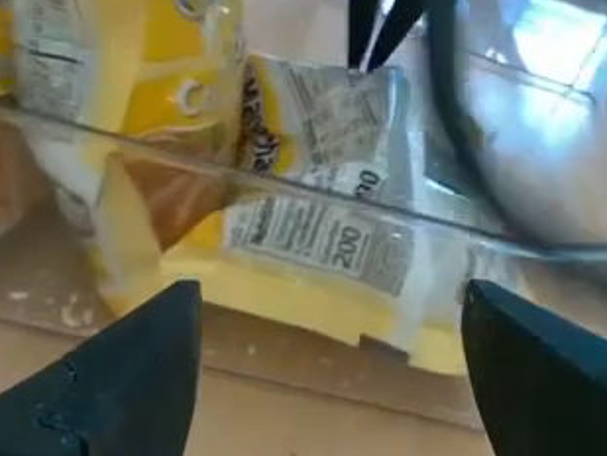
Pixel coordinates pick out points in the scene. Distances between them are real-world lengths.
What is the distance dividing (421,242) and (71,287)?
10.7 centimetres

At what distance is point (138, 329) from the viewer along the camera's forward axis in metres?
0.08

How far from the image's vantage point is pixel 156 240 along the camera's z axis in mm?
172

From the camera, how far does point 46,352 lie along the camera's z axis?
0.588 ft

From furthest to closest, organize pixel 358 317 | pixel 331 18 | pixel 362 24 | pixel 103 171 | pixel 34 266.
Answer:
1. pixel 331 18
2. pixel 362 24
3. pixel 34 266
4. pixel 358 317
5. pixel 103 171

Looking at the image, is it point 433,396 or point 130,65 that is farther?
point 433,396

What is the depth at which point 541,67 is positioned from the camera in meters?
0.42

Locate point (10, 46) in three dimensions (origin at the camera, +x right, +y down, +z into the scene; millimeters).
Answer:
(-79, -49, 164)

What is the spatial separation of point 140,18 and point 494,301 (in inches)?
3.85

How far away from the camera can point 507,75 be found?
39.8 centimetres

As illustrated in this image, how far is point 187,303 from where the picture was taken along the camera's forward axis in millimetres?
95

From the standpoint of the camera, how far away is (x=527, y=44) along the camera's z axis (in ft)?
1.45

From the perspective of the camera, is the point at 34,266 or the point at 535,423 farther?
the point at 34,266

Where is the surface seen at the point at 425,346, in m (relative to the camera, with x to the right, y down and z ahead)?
(0.034, 0.033, 0.181)

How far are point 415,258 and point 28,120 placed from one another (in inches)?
4.25

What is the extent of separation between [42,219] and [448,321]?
135 millimetres

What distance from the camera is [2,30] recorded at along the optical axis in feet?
0.53

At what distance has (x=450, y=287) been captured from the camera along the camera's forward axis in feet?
0.60

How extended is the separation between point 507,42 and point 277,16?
16.9 centimetres

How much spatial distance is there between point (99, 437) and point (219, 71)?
0.12 m

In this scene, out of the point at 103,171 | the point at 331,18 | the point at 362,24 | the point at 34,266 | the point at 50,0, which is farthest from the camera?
the point at 331,18

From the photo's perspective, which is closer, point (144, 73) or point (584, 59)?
point (144, 73)

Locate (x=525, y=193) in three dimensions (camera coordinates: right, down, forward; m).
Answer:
(0.106, -0.017, 0.309)
